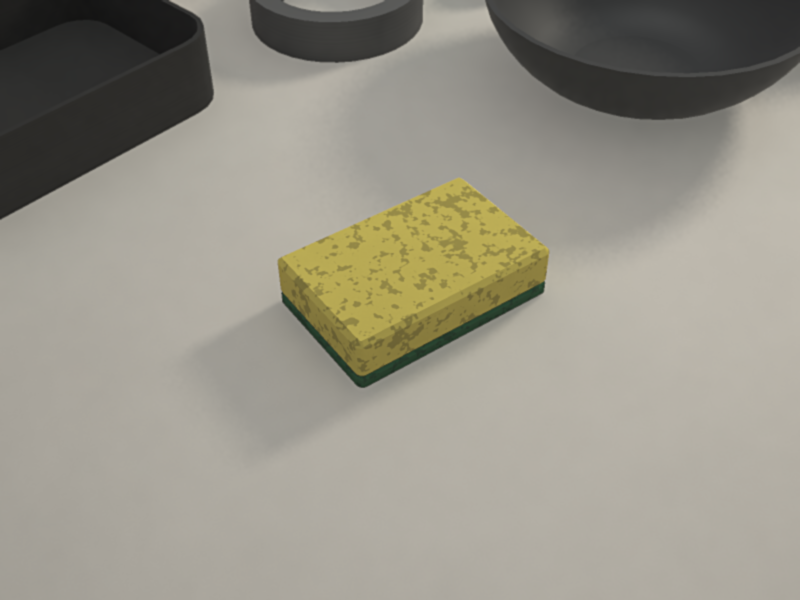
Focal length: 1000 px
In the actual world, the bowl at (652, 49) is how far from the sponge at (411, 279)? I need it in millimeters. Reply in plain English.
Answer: Measured in 3D, the distance from the bowl at (652, 49) to the sponge at (411, 279) is 241 mm.
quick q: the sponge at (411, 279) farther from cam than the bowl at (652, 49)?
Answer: no
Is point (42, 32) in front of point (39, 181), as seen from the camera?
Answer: no
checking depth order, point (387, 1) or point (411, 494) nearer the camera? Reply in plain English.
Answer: Of point (411, 494) and point (387, 1), the one nearer the lens is point (411, 494).
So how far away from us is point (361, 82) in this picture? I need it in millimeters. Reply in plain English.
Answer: The distance between the lens and point (361, 82) is 524 mm.
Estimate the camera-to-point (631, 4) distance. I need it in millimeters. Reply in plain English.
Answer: Seen from the camera, point (631, 4) lies at a depth of 558 mm.
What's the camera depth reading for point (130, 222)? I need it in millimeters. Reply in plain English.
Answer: From the viewpoint of this photo, point (130, 222) is 444 mm away.
